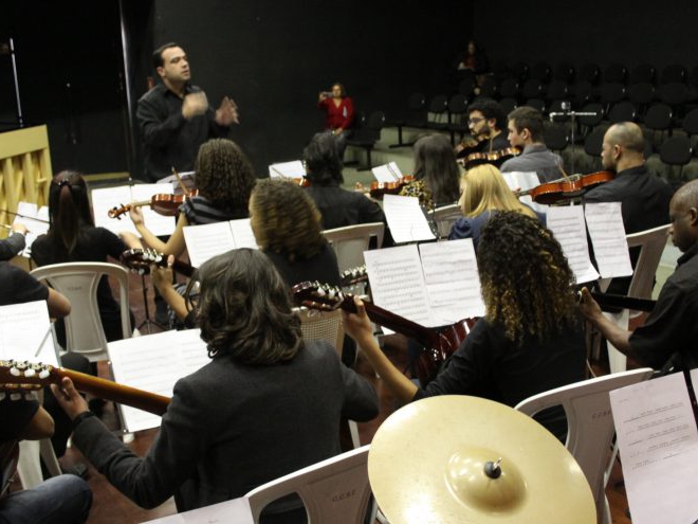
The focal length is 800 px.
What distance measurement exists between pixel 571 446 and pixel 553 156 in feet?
10.9

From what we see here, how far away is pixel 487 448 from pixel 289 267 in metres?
1.69

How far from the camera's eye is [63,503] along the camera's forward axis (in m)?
2.34

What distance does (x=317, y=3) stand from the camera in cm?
1154

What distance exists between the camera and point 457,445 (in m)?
1.57

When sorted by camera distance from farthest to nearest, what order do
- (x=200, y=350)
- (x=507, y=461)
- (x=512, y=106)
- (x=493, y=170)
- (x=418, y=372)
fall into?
(x=512, y=106) → (x=493, y=170) → (x=418, y=372) → (x=200, y=350) → (x=507, y=461)

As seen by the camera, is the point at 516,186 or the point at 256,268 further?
the point at 516,186

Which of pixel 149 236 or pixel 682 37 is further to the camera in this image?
pixel 682 37

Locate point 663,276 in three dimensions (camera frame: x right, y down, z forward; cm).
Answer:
(228, 11, 575)

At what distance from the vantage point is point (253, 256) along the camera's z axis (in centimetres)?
202

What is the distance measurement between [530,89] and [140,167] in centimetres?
547

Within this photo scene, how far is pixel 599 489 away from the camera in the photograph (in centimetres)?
239

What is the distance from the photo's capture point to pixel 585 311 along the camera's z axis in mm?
2835

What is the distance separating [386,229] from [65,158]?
7.42 m

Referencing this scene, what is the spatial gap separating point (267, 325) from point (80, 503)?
948 millimetres

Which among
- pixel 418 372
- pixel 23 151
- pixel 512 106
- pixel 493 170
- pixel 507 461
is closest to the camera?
pixel 507 461

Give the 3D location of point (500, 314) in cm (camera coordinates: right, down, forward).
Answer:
(44, 15, 231)

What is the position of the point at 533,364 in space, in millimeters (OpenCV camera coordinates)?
(540, 300, 2326)

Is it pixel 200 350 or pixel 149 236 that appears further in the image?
pixel 149 236

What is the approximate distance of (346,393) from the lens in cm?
209

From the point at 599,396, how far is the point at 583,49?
34.3ft

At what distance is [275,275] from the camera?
202 centimetres

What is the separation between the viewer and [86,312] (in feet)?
12.1
